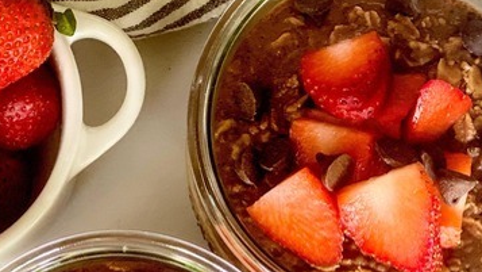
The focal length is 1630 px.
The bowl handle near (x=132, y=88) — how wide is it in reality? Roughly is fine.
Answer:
I'd estimate 2 centimetres.
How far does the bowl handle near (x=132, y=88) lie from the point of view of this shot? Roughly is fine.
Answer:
That's 42 centimetres.
